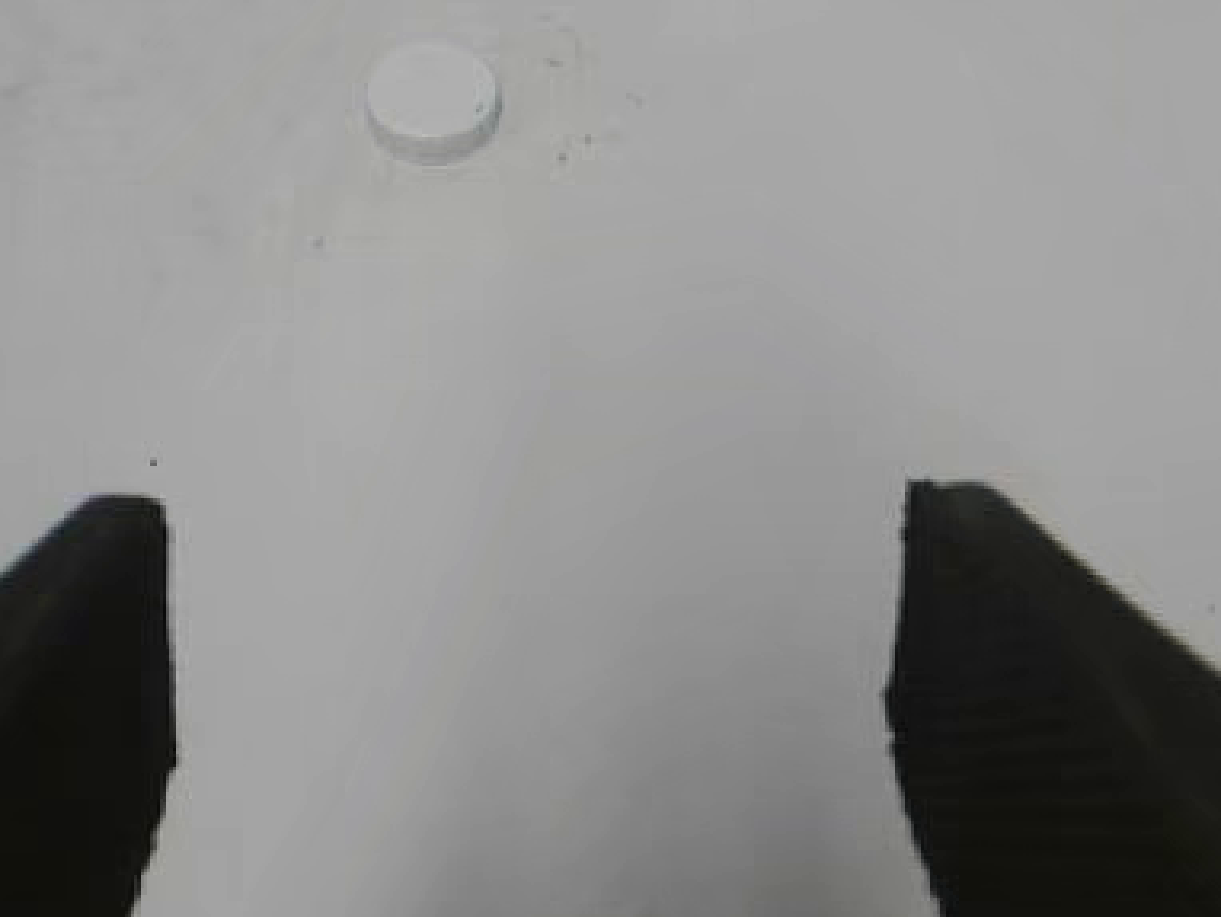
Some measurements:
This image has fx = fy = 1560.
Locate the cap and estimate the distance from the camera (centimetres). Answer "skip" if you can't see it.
(433, 97), 45.8 cm

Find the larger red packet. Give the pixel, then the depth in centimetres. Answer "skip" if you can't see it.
skip

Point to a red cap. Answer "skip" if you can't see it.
skip

